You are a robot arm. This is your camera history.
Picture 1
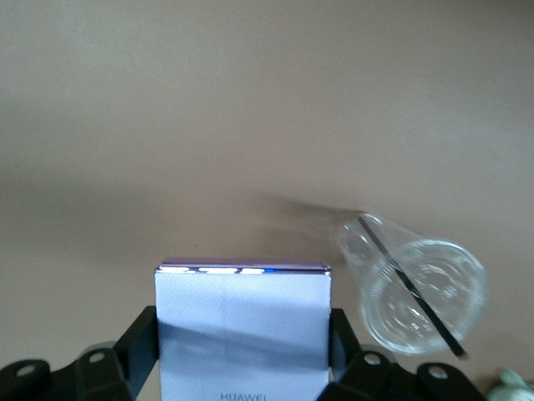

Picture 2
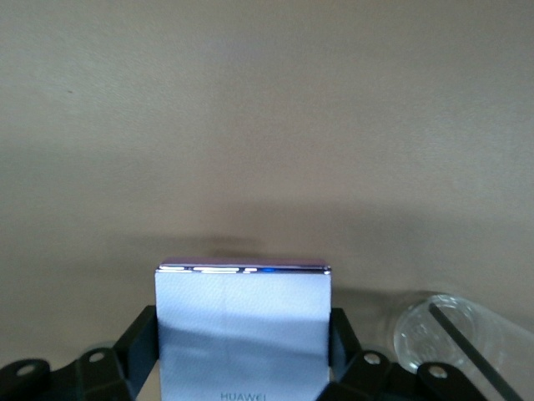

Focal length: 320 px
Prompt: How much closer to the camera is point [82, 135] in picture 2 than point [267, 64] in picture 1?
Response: 146 mm.

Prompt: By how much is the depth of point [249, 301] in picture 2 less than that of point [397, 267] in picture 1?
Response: 108 mm.

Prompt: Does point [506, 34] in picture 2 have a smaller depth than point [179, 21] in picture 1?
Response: Yes.

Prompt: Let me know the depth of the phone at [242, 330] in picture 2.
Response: About 135 mm.

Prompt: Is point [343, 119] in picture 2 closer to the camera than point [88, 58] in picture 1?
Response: Yes.

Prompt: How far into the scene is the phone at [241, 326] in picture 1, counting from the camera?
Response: About 135 mm.

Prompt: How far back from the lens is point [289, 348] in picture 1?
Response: About 136 mm.

